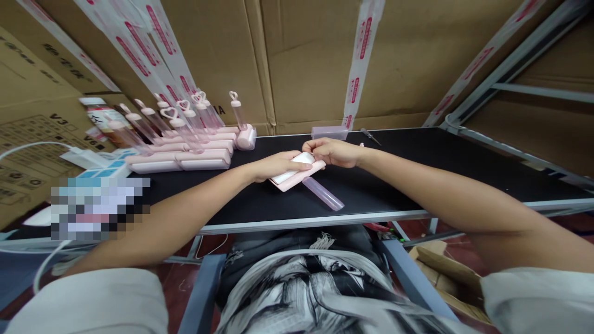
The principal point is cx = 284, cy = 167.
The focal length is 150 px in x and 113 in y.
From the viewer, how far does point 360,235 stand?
454 millimetres

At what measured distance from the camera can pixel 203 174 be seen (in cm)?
40.4

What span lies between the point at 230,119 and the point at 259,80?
0.548ft

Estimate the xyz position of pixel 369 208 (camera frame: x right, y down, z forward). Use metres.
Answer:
(0.175, 0.113, 0.302)

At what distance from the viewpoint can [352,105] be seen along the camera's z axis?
46.1 centimetres

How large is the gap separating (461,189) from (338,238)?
0.33m

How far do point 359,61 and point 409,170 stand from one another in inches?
14.73

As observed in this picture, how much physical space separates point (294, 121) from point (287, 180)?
1.026 feet

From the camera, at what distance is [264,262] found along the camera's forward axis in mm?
370

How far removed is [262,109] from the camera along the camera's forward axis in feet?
1.48

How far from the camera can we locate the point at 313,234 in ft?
1.45

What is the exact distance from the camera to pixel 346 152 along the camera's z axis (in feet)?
0.87

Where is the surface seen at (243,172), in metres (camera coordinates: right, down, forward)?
(-0.071, 0.014, 0.255)

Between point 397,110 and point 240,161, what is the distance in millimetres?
567

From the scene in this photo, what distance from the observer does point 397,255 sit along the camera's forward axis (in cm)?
38.3

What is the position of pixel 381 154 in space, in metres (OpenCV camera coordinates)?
(0.169, -0.027, 0.256)

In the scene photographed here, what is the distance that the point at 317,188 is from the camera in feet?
0.92

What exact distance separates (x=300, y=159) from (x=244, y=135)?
213 mm
